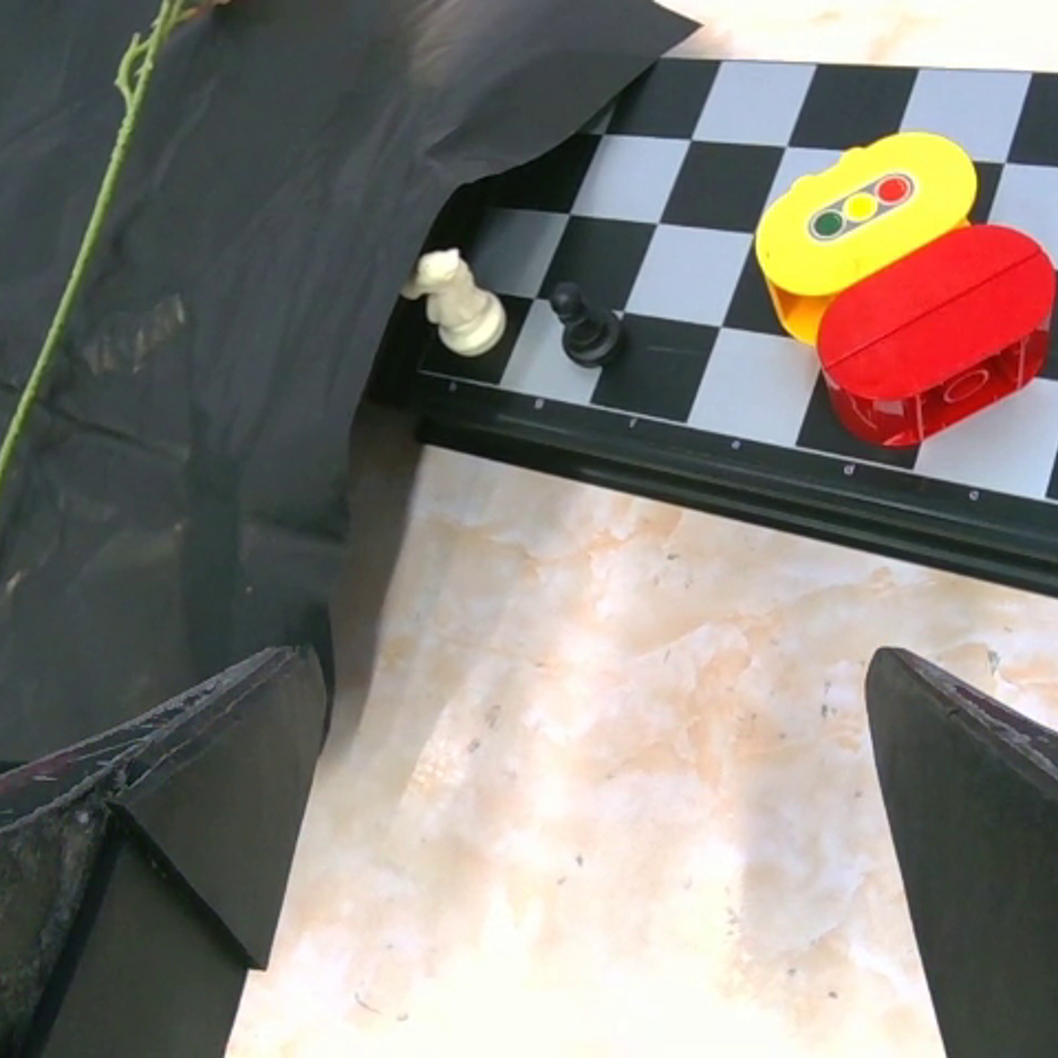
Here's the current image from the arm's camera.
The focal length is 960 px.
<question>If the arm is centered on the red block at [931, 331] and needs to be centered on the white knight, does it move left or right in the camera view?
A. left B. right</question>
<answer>A. left</answer>
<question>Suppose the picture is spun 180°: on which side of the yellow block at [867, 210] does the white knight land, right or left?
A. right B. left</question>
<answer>A. right</answer>
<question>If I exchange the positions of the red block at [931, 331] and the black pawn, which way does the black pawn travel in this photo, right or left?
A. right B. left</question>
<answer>A. right</answer>
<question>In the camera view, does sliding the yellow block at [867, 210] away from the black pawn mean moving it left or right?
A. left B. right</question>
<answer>B. right</answer>
